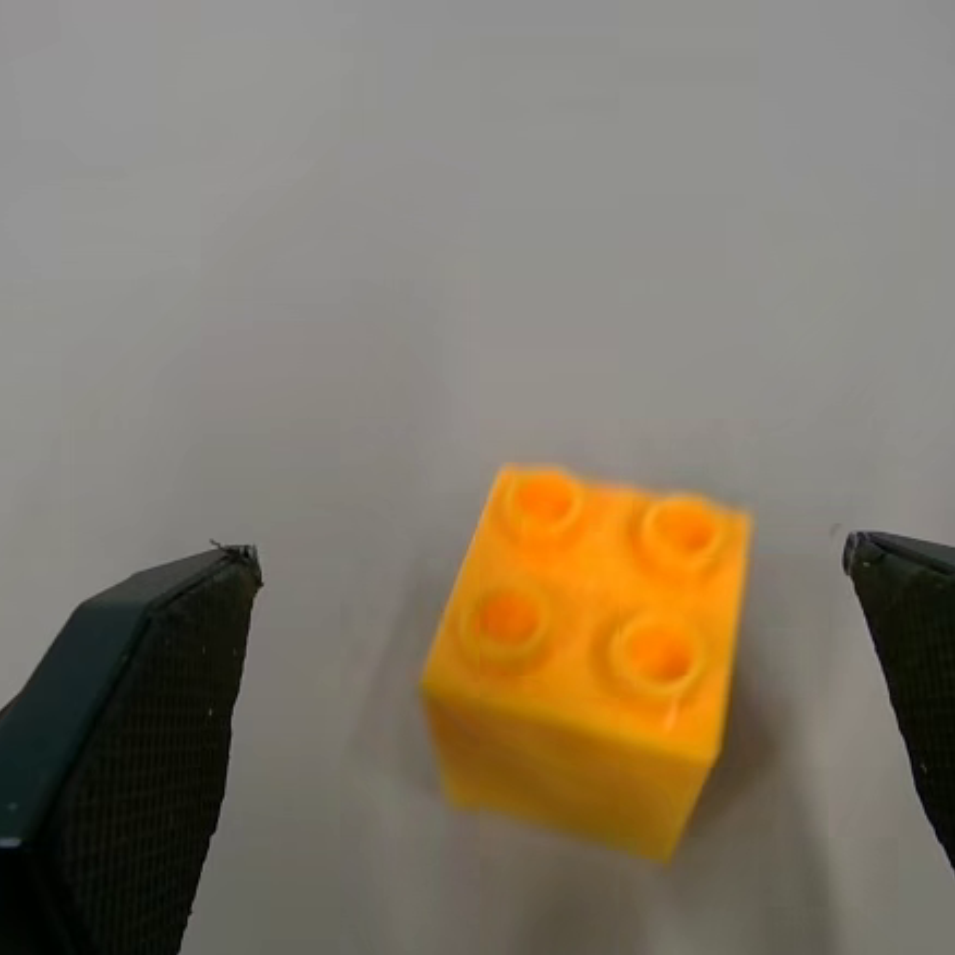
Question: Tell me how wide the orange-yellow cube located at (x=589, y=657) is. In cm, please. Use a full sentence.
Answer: The orange-yellow cube located at (x=589, y=657) is roughly 3.5 centimetres across.

